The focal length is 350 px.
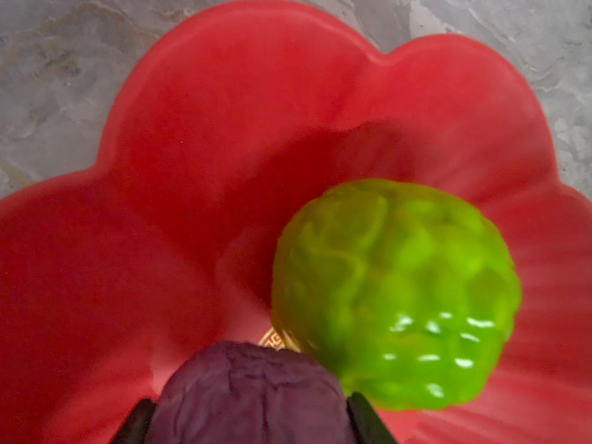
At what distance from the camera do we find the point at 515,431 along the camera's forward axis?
0.182m

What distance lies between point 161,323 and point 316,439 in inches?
2.90

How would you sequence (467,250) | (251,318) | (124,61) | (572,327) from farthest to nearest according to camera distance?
(572,327)
(251,318)
(124,61)
(467,250)

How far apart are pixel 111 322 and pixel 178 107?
0.214ft

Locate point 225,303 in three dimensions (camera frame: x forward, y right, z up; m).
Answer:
(0.139, -0.029, -0.030)

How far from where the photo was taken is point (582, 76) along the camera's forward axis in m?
0.242

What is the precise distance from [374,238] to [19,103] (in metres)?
0.121

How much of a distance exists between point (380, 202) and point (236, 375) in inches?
2.37

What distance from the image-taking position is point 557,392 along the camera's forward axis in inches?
6.88

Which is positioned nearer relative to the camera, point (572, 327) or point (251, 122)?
point (251, 122)

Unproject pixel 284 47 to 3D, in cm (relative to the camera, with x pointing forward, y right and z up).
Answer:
(9.9, -0.4, 4.6)

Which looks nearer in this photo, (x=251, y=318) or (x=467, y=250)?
(x=467, y=250)

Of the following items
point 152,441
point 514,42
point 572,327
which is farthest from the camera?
point 514,42

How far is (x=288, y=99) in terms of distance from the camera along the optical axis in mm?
112

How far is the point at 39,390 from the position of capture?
86mm

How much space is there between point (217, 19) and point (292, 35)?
0.023 metres

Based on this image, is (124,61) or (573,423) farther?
(573,423)

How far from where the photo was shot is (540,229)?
16.1 centimetres

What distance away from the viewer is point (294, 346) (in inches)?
4.54

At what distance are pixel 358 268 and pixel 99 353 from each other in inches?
3.22

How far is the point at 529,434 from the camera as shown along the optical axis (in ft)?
0.591

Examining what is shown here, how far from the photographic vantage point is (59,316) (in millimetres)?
88

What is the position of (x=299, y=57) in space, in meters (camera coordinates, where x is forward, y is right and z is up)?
(0.103, 0.000, 0.045)
